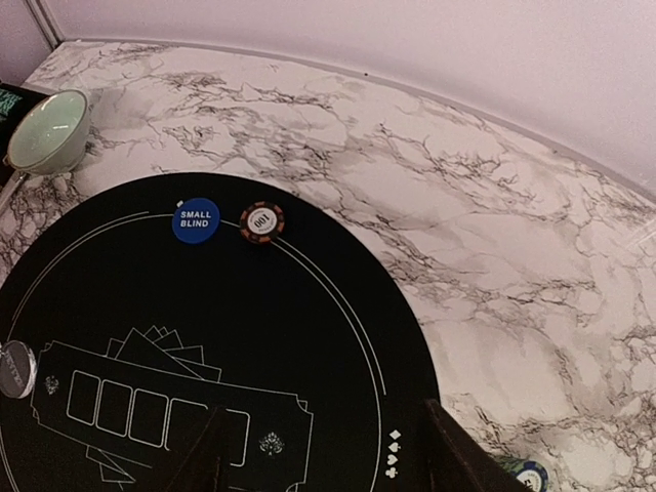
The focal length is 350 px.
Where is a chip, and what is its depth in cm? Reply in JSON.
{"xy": [262, 219], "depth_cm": 31.3}
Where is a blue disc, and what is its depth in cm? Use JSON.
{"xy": [197, 217], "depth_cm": 32.5}
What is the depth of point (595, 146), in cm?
38.0
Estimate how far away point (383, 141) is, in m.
0.374
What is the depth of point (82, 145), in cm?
33.6
